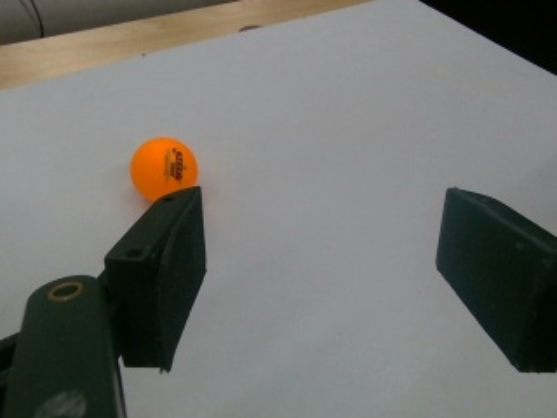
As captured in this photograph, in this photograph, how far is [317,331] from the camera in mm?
204

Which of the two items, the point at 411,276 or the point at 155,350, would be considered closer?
the point at 155,350

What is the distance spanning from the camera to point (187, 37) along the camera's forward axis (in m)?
0.419

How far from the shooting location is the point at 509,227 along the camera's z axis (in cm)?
7.8

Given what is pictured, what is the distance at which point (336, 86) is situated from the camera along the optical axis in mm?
356

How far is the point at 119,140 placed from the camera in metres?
0.274

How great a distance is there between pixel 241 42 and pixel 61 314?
0.371 meters

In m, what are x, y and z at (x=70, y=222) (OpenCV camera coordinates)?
(-0.124, 0.008, 0.226)

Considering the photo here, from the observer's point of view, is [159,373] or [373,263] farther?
[373,263]

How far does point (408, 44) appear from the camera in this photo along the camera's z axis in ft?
1.421

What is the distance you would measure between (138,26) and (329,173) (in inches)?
11.55

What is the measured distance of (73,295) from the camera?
0.224ft

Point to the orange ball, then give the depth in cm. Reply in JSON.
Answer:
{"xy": [162, 168], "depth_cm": 21.6}

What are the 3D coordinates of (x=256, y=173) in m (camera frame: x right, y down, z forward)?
(-0.015, -0.026, 0.271)

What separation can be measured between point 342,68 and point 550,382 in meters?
0.306

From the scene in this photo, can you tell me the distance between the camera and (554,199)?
29.8 centimetres

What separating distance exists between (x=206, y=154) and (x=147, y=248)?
0.694 feet

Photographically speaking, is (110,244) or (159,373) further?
(110,244)
